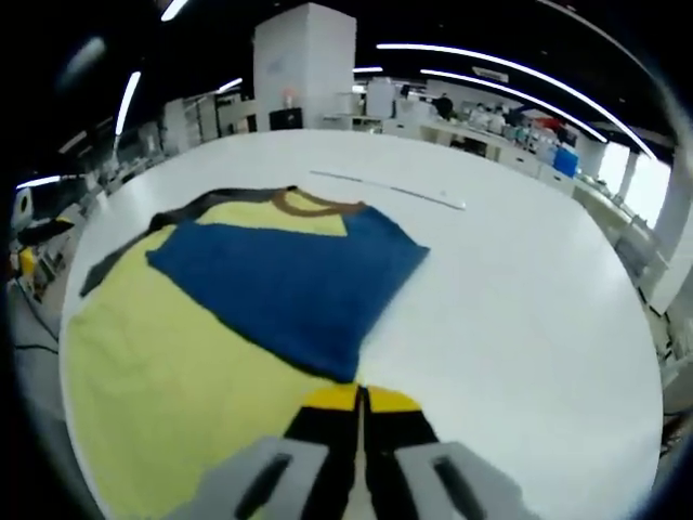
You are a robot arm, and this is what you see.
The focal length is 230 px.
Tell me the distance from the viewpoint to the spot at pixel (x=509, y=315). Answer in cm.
about 16.0 cm
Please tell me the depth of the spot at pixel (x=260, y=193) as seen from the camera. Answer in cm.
about 32.2 cm
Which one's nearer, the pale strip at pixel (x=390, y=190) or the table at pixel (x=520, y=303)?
the table
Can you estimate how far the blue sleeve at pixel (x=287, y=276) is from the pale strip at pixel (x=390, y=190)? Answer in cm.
about 23.1 cm
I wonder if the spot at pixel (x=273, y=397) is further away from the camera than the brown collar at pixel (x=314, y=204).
no
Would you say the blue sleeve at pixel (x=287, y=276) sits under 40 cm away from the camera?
yes
